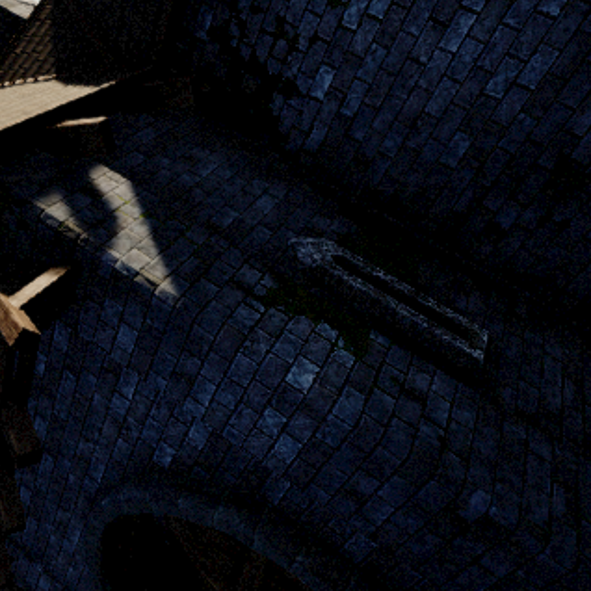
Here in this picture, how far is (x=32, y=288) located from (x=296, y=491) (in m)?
2.57

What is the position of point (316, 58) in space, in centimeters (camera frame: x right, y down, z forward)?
(20, -246, 604)

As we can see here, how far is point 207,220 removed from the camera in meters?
5.48

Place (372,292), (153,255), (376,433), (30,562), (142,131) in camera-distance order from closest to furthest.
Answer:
(376,433) → (153,255) → (372,292) → (142,131) → (30,562)

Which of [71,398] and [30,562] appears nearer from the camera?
[71,398]

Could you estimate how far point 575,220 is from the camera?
6.11m

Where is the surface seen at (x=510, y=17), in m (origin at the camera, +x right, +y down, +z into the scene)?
(1.83, -2.44, 5.32)

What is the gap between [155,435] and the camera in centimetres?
531

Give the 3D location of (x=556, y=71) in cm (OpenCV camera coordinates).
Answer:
(222, -198, 545)

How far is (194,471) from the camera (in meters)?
5.34

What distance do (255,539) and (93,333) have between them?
210 cm

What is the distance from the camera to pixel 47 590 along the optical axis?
793cm

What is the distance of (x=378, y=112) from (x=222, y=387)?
3.32 meters

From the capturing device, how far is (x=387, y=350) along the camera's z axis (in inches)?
192

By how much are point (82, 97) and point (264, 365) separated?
2956 mm

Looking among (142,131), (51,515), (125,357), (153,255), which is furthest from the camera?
(51,515)

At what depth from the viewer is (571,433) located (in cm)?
540

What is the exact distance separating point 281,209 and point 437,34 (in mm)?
2182

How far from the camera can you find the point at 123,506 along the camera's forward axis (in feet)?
18.4

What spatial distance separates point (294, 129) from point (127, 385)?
3.33 m

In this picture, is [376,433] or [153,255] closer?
[376,433]

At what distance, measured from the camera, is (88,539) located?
20.5ft
